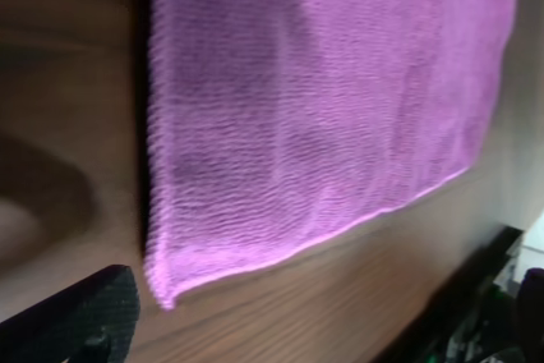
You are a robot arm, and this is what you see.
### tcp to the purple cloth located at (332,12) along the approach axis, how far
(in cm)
9.2 centimeters

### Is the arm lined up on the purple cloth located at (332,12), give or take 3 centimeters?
No

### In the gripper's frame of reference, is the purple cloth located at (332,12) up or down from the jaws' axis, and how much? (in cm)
Up 4.7 centimeters

